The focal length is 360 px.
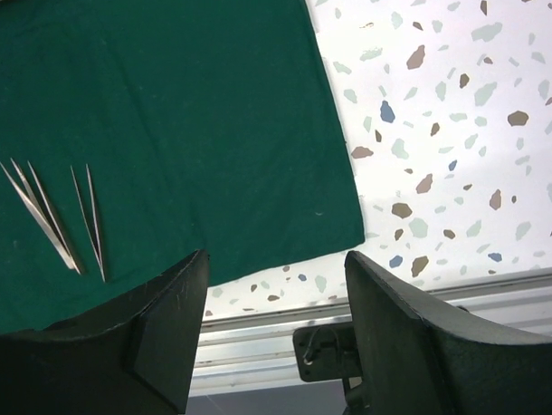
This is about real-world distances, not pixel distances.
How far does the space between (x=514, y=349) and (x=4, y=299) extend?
0.522 metres

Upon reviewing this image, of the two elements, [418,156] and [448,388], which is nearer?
[448,388]

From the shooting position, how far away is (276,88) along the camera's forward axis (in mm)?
339

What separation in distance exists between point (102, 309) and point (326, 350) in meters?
0.361

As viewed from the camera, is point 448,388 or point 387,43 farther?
point 387,43

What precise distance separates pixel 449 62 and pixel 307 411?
1.394 feet

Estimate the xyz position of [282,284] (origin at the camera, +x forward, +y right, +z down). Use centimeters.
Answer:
(39.8, 0.8, 8.7)

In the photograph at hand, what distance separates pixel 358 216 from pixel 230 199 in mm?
133

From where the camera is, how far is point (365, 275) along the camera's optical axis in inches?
4.61

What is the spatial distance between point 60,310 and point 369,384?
0.424m

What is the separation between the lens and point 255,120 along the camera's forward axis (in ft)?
1.140

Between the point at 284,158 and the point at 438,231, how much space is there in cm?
17.8

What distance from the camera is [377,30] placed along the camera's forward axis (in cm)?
32.1

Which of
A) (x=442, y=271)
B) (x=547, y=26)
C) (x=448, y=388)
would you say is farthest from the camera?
(x=442, y=271)

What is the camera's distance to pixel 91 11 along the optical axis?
327 millimetres

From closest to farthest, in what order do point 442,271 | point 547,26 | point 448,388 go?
point 448,388 < point 547,26 < point 442,271

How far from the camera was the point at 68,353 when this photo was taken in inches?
2.03

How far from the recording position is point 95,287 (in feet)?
1.332

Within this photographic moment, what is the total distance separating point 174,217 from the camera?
379mm

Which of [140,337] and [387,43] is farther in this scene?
[387,43]

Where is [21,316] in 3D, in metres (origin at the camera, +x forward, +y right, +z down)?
(0.423, -0.306, 0.131)

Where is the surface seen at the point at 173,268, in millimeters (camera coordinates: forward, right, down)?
(122, -35, 21)

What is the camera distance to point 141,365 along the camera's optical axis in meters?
0.078
